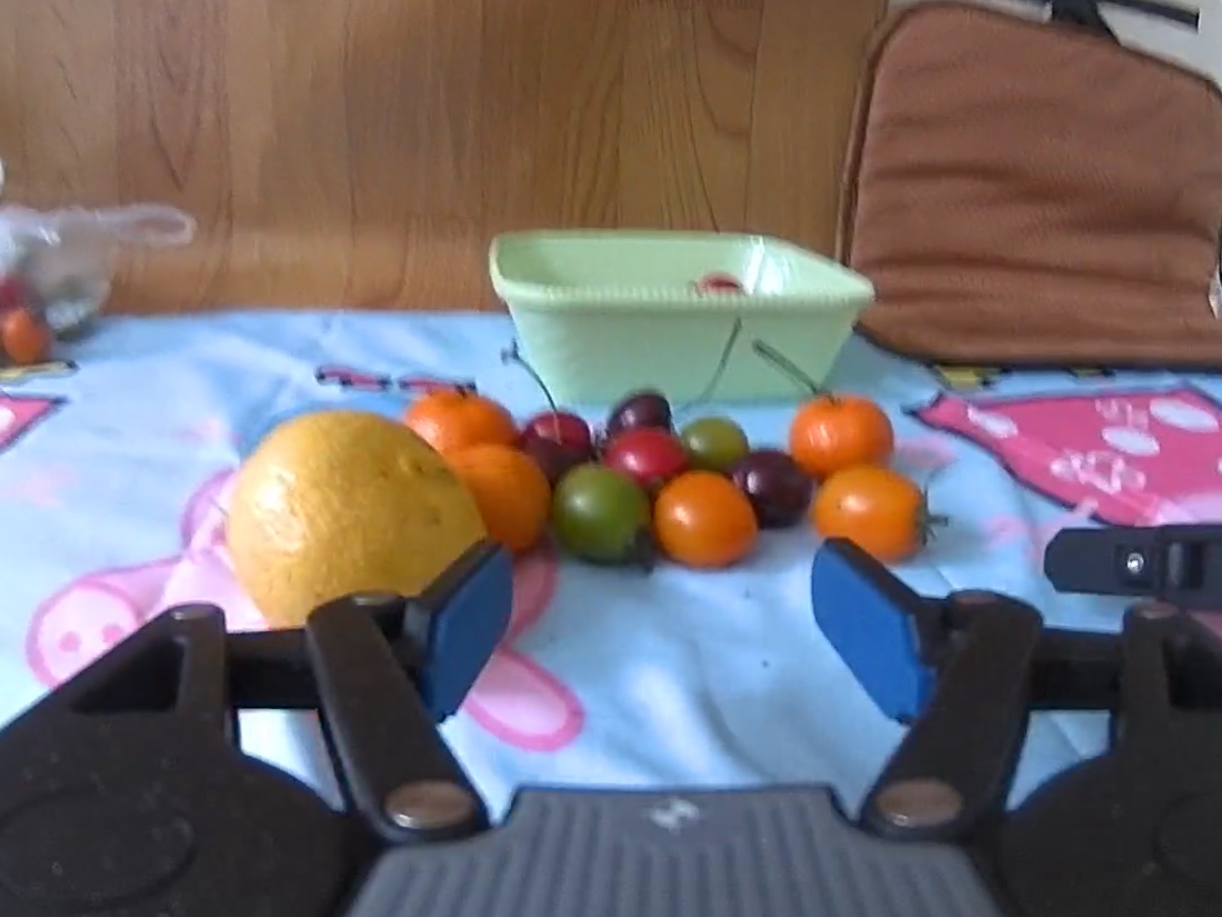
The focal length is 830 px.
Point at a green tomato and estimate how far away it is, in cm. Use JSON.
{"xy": [601, 509], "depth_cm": 24.0}
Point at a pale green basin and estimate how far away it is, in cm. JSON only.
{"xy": [682, 312], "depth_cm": 34.2}
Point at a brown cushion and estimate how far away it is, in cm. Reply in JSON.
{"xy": [1043, 190], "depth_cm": 57.2}
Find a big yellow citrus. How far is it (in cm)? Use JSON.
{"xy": [354, 529], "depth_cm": 16.9}
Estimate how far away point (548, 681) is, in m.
0.19
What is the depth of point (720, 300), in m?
0.34
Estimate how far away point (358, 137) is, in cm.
50.0
